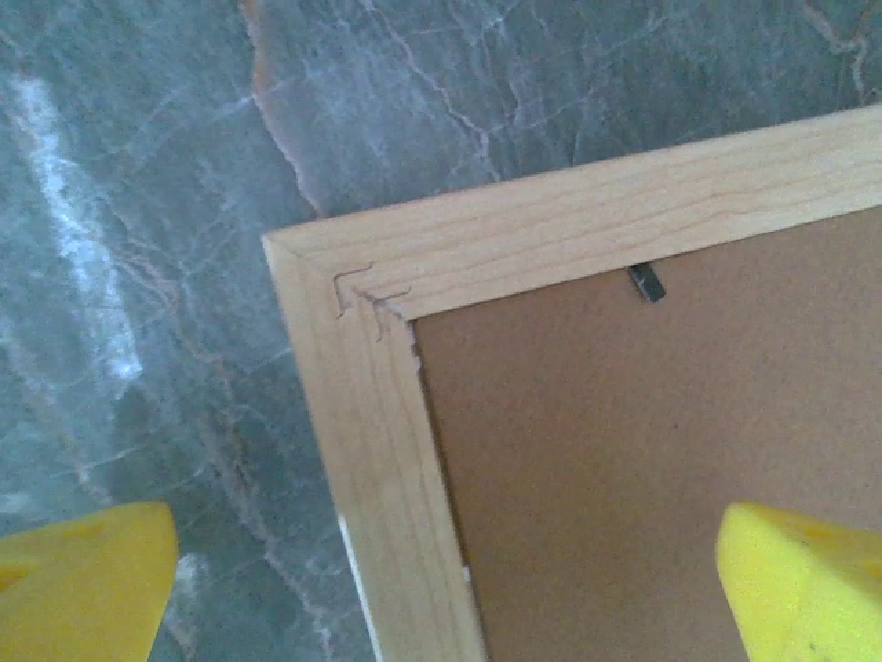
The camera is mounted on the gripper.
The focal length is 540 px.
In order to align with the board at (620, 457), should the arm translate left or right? right
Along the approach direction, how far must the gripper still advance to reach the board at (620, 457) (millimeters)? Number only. 29
